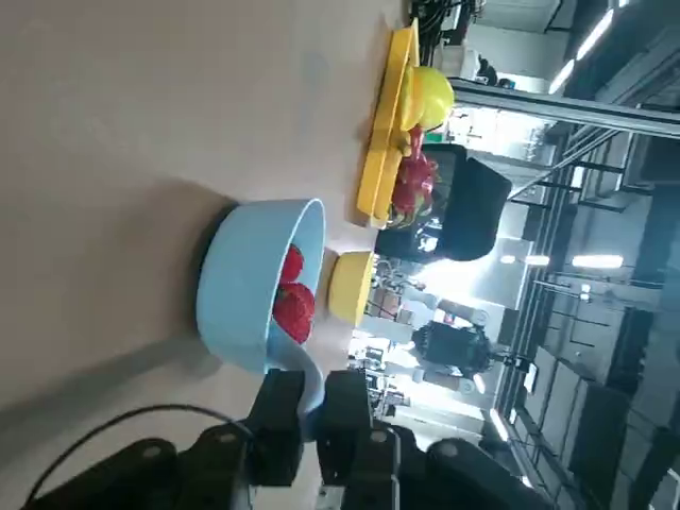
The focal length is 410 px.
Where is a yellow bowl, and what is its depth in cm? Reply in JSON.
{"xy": [351, 281], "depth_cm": 57.8}
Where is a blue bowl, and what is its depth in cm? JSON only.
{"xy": [253, 238], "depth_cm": 21.0}
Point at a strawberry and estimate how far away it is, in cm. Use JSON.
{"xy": [293, 305], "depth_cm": 25.0}
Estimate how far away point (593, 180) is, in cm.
628.9
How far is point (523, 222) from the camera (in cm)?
684.3
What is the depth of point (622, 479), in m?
4.187
